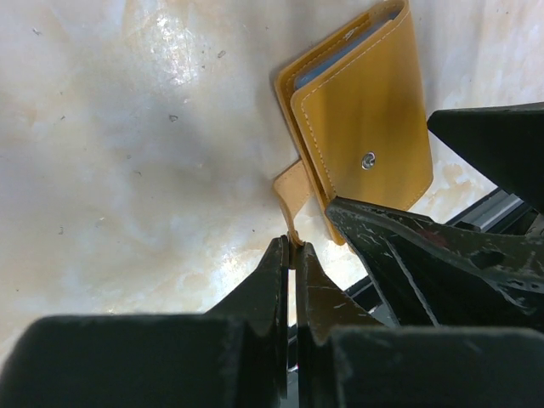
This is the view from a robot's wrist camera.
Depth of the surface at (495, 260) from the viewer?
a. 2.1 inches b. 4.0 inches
b
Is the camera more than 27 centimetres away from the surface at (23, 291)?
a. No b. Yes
a
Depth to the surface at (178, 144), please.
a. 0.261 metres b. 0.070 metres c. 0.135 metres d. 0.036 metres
c
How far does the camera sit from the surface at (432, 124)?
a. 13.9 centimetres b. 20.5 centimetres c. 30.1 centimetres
b
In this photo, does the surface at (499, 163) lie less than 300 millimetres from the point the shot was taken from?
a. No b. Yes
b
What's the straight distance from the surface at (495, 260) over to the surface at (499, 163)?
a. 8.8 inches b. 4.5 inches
b
